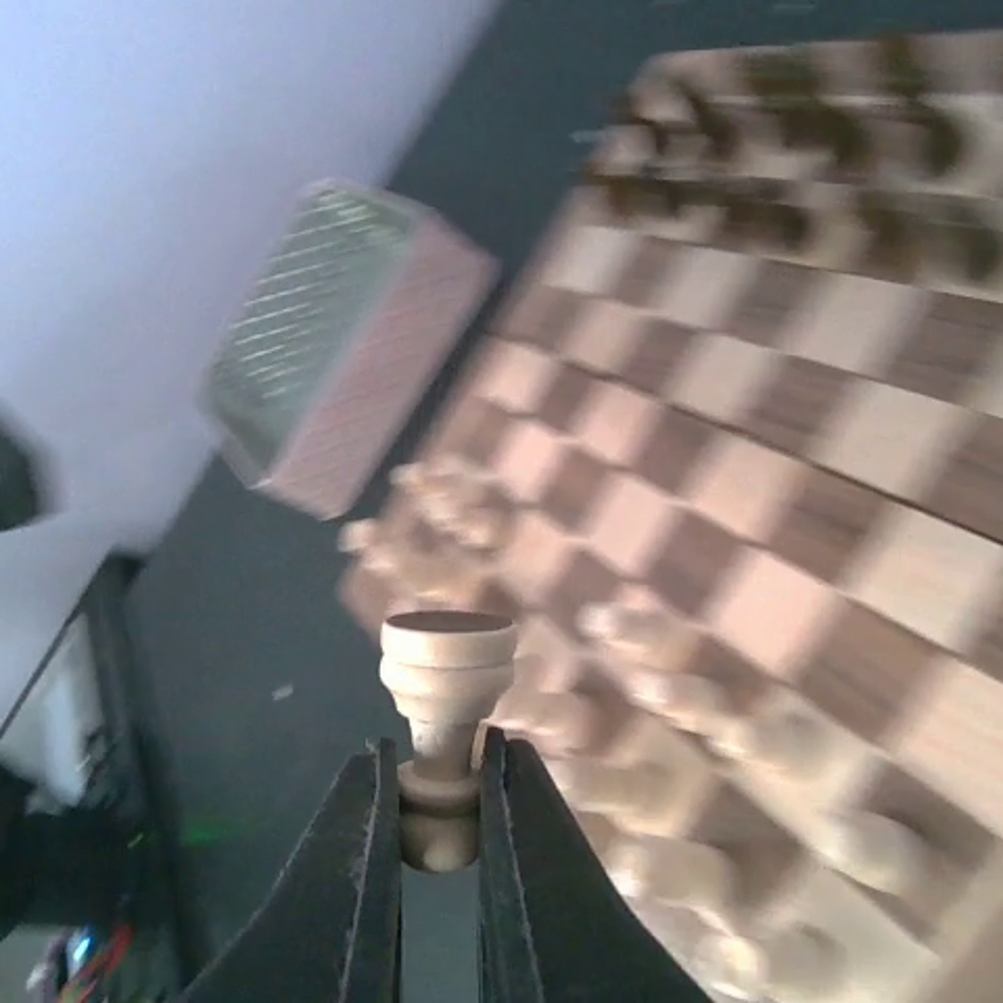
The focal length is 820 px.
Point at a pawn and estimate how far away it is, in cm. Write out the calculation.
Position in the image: (870, 847)
Edges: (825, 826), (924, 875)
Size in the image = sqrt((924 - 825)^2 + (875 - 826)^2) = 110 px
Physical size ≈ 2.4 cm
Depth = focal length * physical size / size in the image = 820 * 2.4 / 110 = 17.9 cm
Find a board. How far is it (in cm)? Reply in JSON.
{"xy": [809, 450], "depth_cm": 24.0}
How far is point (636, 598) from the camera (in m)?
0.267
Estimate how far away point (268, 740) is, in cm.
43.7
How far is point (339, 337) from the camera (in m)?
0.550
